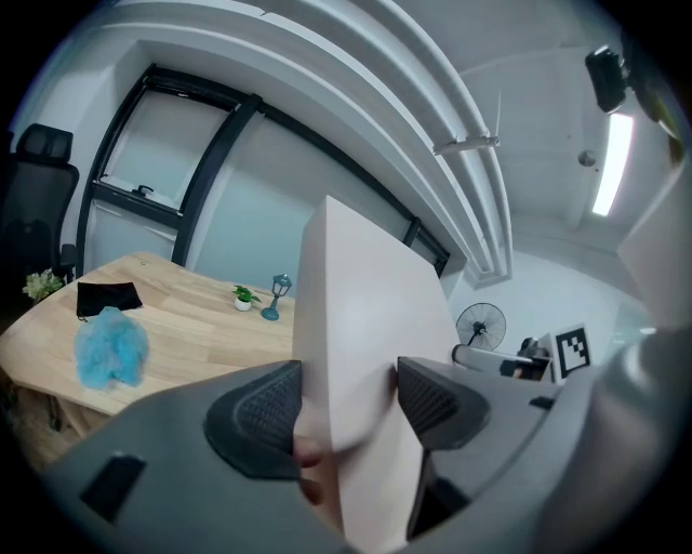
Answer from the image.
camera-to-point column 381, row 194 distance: 51 inches
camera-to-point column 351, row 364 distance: 3 inches
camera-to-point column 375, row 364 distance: 4 inches
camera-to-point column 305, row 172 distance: 40 inches
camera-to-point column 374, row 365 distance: 3 inches
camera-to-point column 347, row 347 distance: 3 inches
